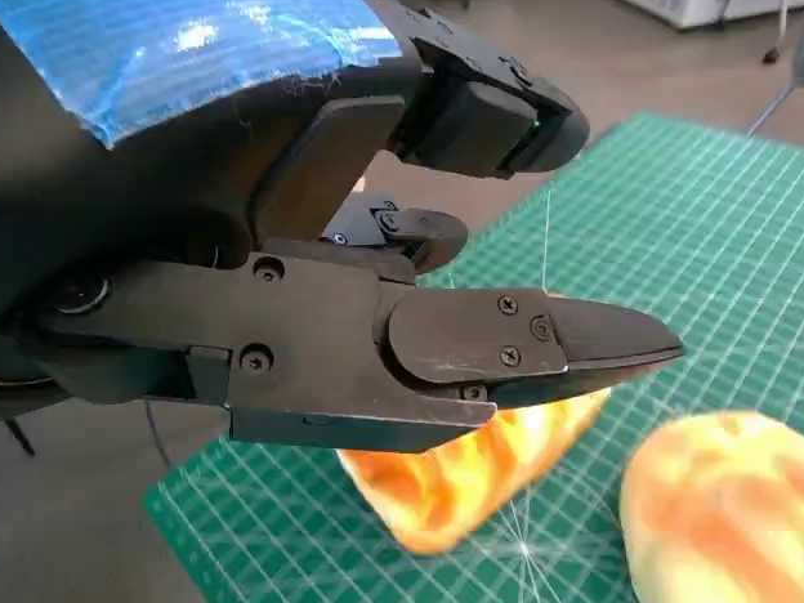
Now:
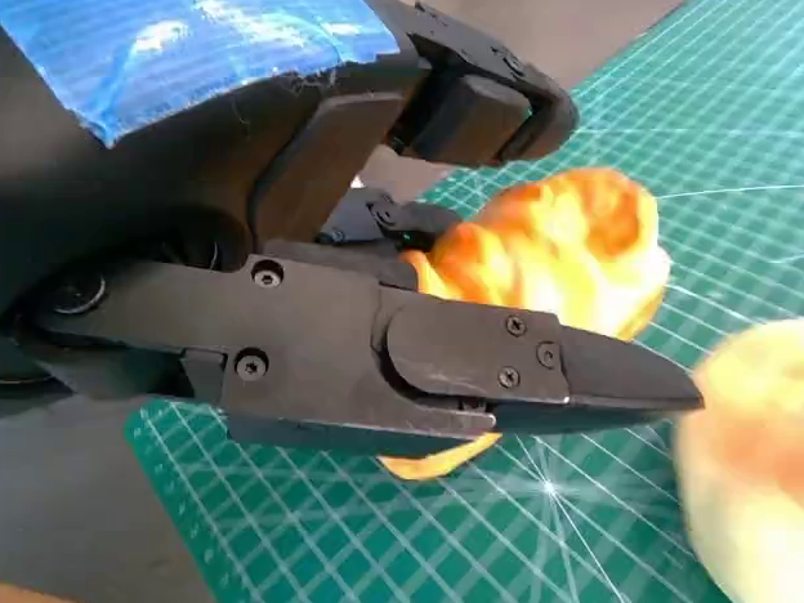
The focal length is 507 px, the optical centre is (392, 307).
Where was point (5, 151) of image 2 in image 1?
on the gripper
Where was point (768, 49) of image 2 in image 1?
[676, 179]
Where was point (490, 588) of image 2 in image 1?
out of view
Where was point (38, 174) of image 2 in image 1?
on the gripper
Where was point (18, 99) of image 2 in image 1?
on the gripper
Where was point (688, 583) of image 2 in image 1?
out of view
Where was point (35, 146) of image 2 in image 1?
on the gripper
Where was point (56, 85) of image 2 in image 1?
on the gripper
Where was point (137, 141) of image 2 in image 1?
on the gripper
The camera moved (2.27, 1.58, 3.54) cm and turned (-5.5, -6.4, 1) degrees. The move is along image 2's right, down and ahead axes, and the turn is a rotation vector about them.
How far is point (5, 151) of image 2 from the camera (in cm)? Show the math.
In image 1: it moves with the camera, so can't triangulate
Estimated depth ≈ 4.9 cm
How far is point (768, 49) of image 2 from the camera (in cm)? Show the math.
In image 1: (676, 179)
Lens distortion: small
Without the rotation = (676, 179) rotated by (5.5, 6.4, -1) degrees = (764, 108)
Shift in y = 108 − 49 = 59 px
Pixels from centre = 108 − 307 = -199 px
Depth = (focal length × move down − pixels from centre × move ahead) ÷ shift = (507 × 1.58 − (-199) × 3.54) ÷ 59 = (801.06 − (-704.46)) ÷ 59 = 1505.52 ÷ 59 = 25.5 cm
